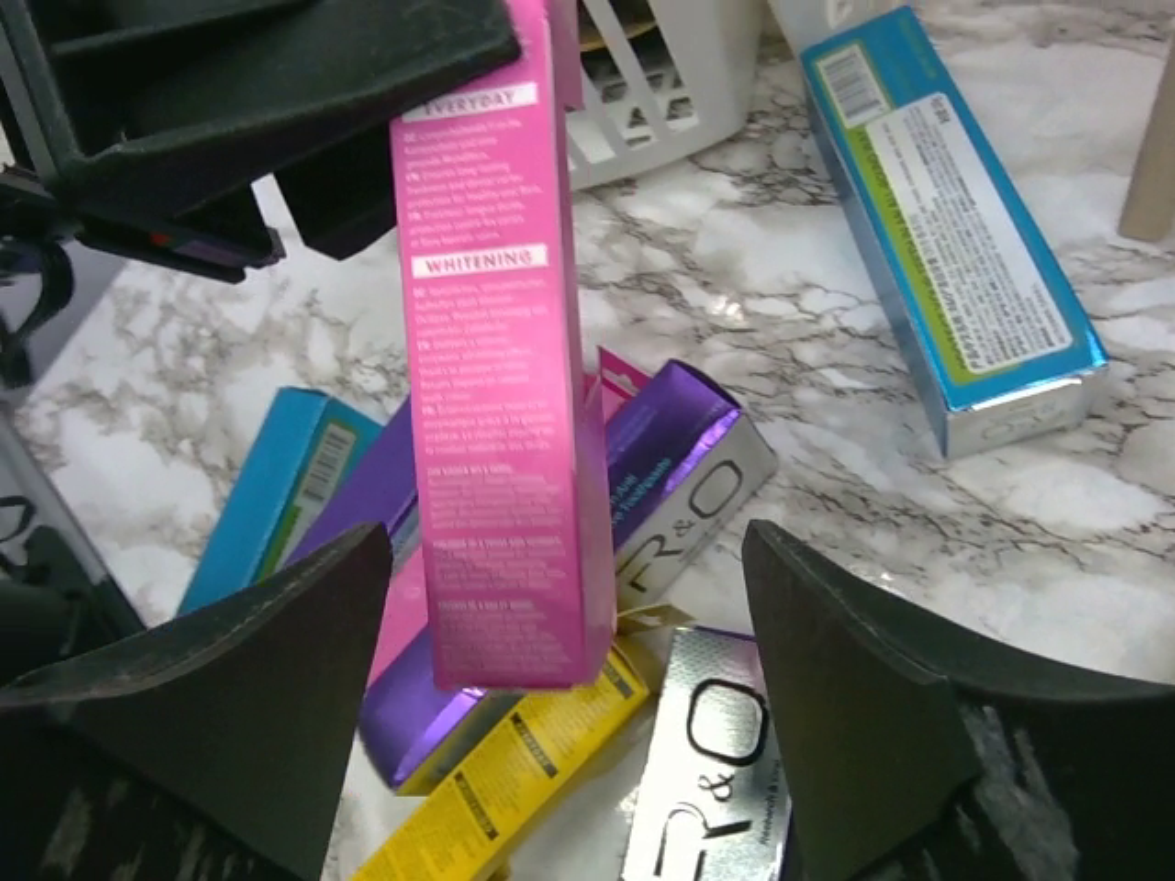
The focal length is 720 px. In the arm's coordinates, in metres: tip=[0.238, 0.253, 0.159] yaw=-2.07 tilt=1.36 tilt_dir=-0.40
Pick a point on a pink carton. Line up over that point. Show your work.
Pink carton: at (507, 435)
Where the gripper would land: (563, 539)
Error right in the picture ≈ 0.000 m
Error up in the picture ≈ 0.014 m
Picture right, in the arm's axes = (cos(yaw), sin(yaw)) = (cos(-2.07), sin(-2.07)) = (-0.479, -0.878)
Picture up, in the arm's axes = (-sin(yaw), cos(yaw)) = (0.878, -0.479)
Move = error right * picture right + error up * picture up = 0.000 * (-0.479, -0.878) + 0.014 * (0.878, -0.479) = (0.012, -0.007) m
New position = tip + move = (0.238, 0.253) + (0.012, -0.007) = (0.250, 0.246) m
Distance to move = sqrt(0.012^2 + (-0.007)^2) = 0.014 m
Lined up to begin with (within 0.02 m)? 0.014 < 0.02, so yes
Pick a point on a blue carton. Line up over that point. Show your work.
Blue carton: at (1001, 347)
Where the gripper would land: (563, 539)
Error right in the picture ≈ 0.105 m
Error up in the picture ≈ 0.079 m
Picture right, in the arm's axes = (cos(yaw), sin(yaw)) = (cos(-2.07), sin(-2.07)) = (-0.479, -0.878)
Picture up, in the arm's axes = (-sin(yaw), cos(yaw)) = (0.878, -0.479)
Move = error right * picture right + error up * picture up = 0.105 * (-0.479, -0.878) + 0.079 * (0.878, -0.479) = (0.019, -0.130) m
New position = tip + move = (0.238, 0.253) + (0.019, -0.130) = (0.257, 0.123) m
Distance to move = sqrt(0.019^2 + (-0.130)^2) = 0.131 m
Lined up to begin with (within 0.02 m)? 0.131 >= 0.02, so no
